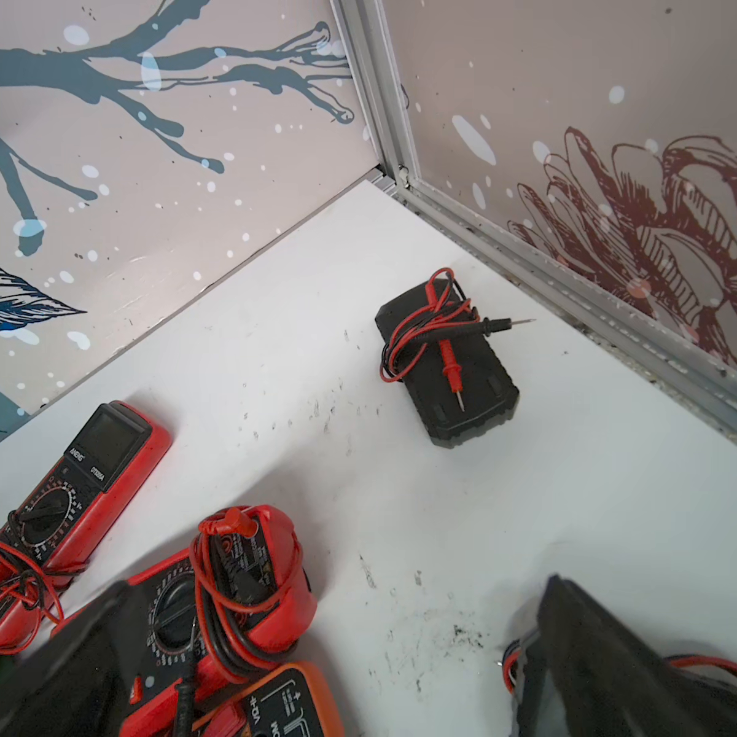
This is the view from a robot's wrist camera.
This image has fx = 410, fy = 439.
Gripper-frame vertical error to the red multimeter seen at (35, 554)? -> 0.190 m down
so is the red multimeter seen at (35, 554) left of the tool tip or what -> Yes
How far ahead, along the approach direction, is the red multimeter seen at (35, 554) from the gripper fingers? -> ~0.171 m
